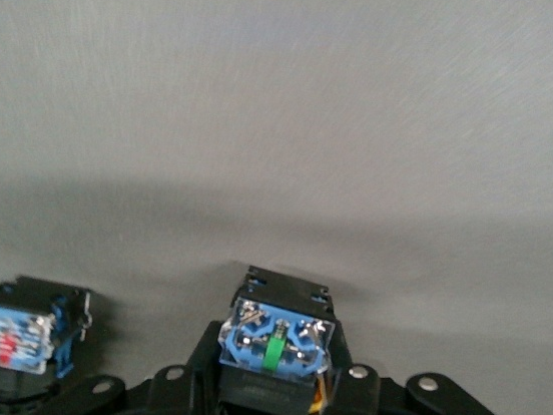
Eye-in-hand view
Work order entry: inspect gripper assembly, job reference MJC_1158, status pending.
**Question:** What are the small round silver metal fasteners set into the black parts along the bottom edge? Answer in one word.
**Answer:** Screws

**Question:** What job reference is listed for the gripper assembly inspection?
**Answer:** MJC_1158

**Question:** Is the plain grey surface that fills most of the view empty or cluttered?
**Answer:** The grey surface is empty.

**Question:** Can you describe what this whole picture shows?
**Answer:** A plain grey surface with soft shadows fills most of the view. Along the bottom edge are black mechanical parts with silver screws, holding two blue components behind clear covers. The one near the middle has a green piece, and the one at the left has a red piece.

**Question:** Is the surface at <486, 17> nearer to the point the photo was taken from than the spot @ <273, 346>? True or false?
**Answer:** false

